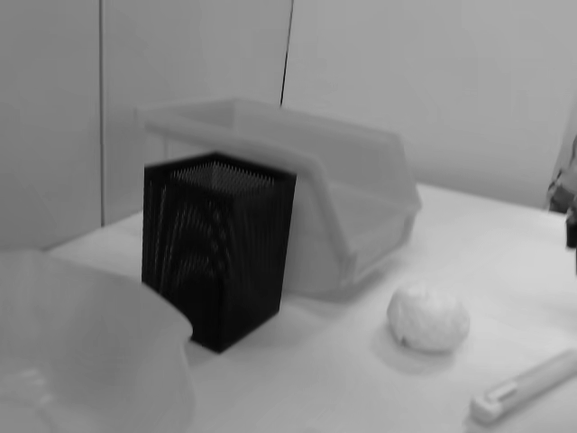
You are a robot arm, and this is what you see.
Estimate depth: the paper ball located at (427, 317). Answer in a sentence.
The depth of the paper ball located at (427, 317) is 0.362 m.

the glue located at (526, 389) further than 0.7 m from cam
No

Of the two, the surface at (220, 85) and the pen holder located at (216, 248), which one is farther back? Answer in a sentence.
Comparing the pen holder located at (216, 248) and the surface at (220, 85), the more distant object is the surface at (220, 85).

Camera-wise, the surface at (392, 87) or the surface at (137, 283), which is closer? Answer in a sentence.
Between the surface at (392, 87) and the surface at (137, 283), the one closer to the camera is the surface at (137, 283).

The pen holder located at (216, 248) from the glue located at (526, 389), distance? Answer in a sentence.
The glue located at (526, 389) lies at a distance from the pen holder located at (216, 248) of about 0.205 m.

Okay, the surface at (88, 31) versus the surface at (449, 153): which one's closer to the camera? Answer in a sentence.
Between the surface at (88, 31) and the surface at (449, 153), the one closer to the camera is the surface at (88, 31).

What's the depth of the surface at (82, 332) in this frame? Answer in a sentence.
The surface at (82, 332) has a depth from the camera of 0.313 m.

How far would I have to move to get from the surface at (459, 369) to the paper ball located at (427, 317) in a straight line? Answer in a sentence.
The real-world distance between the surface at (459, 369) and the paper ball located at (427, 317) is approximately 0.040 m.

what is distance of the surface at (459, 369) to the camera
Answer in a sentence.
Seen from the camera, the surface at (459, 369) lies at a depth of 0.364 m.

